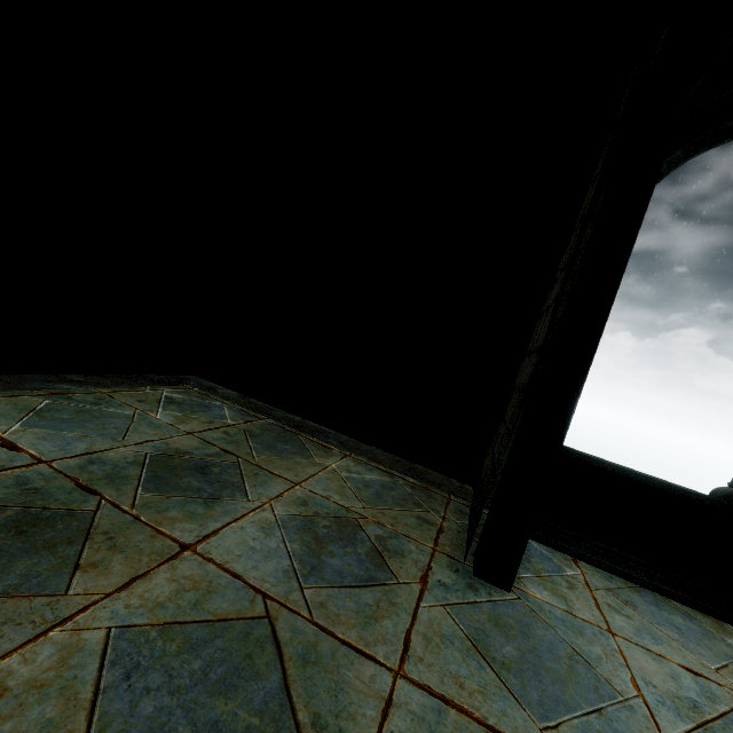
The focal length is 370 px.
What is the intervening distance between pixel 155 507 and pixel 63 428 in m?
1.28

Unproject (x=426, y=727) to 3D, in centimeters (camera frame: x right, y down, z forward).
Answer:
(23, 139, 141)

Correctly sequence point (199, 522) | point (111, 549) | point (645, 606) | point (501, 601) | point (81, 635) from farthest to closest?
point (645, 606) → point (501, 601) → point (199, 522) → point (111, 549) → point (81, 635)

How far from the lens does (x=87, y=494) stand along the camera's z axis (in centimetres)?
215

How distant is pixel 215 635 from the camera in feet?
4.99

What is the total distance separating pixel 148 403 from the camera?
392 cm

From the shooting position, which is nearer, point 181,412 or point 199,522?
point 199,522

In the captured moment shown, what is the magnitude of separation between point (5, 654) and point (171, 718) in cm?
60

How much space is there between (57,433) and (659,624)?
15.3ft

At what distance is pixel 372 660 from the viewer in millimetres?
1634

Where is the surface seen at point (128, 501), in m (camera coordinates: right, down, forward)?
(-1.43, 0.81, 2.21)

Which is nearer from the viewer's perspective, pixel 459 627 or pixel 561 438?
pixel 459 627

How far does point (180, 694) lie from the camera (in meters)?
1.26

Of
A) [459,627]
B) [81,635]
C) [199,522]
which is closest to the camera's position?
[81,635]

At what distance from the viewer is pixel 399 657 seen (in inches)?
66.5

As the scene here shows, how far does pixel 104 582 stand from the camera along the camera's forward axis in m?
1.61

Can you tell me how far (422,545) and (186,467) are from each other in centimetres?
189

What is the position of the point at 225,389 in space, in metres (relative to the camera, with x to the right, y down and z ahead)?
(-2.02, 0.34, 5.24)

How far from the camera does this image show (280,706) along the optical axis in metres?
1.32

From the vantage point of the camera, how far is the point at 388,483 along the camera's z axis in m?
3.77

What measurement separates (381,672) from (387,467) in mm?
2507

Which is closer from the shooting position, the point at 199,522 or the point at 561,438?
the point at 199,522

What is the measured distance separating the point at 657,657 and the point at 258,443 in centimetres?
343
